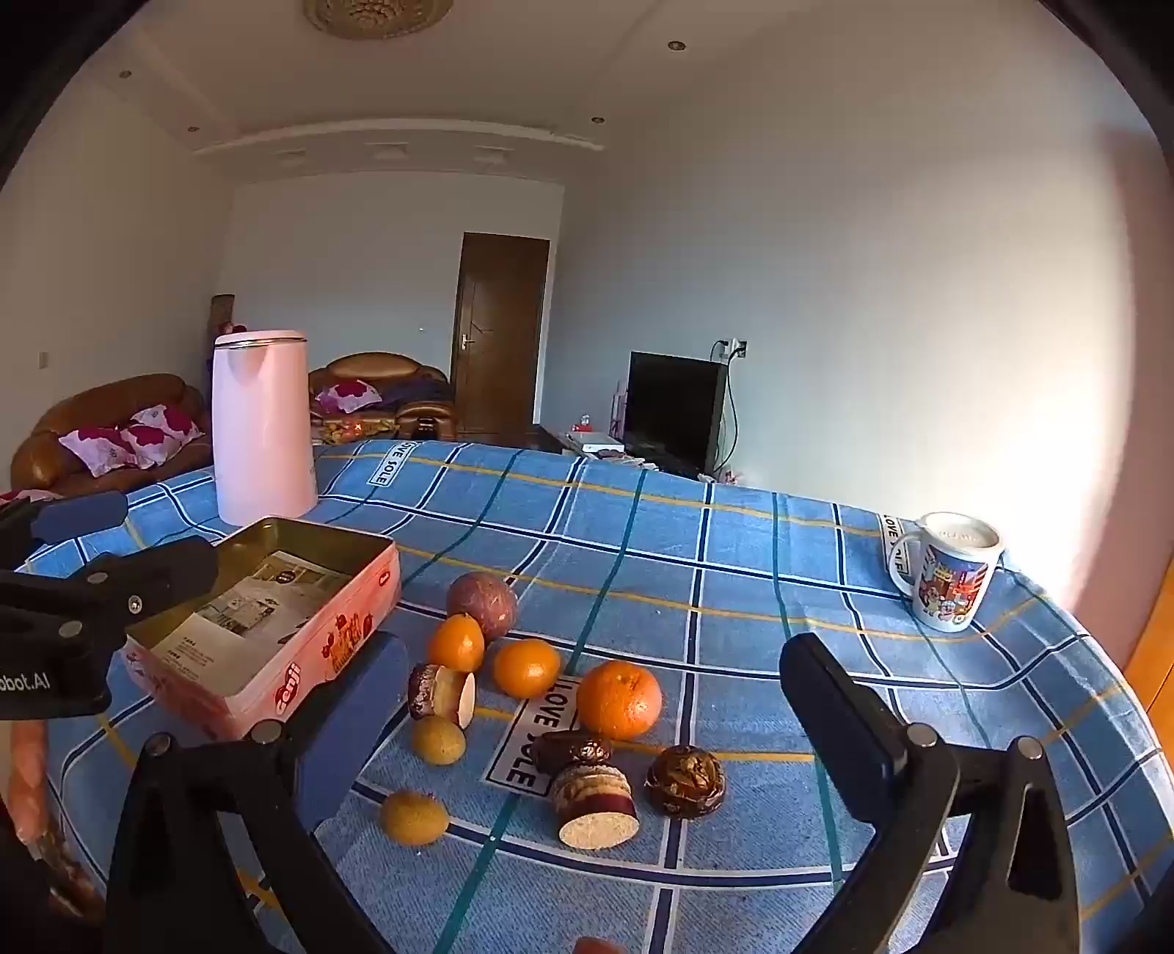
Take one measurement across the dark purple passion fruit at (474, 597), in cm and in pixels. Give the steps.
True size: about 4.9 cm
Opposite edges: (451, 583), (515, 622)
Size in pixels = sqrt((515 - 451)^2 + (622 - 583)^2) = 75 px
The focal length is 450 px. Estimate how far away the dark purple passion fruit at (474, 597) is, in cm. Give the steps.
Distance from the camera = focal length * true size / size in pixels = 450 * 4.9 / 75 = 29.4 cm
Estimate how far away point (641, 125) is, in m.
2.23
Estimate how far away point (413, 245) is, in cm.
353.3
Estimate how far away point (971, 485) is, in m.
0.86
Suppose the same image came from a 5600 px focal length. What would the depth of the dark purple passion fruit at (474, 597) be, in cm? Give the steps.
Distance from the camera = focal length * true size / size in pixels = 5600 * 4.9 / 75 = 365.9 cm
